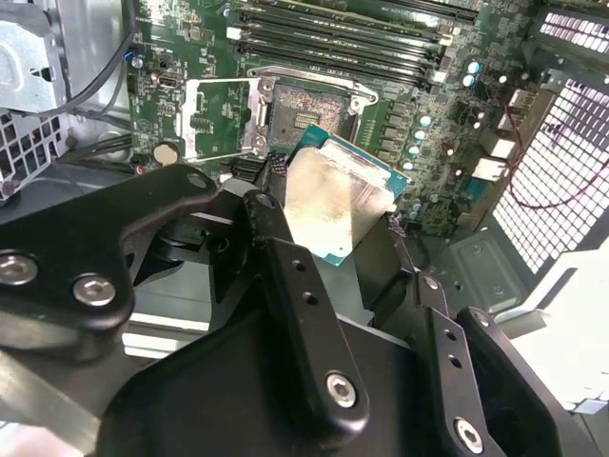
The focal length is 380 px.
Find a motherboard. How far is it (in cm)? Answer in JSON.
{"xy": [231, 78], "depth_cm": 28.7}
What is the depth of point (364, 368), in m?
0.08
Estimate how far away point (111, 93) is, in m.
0.31
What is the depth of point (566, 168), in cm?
23.7
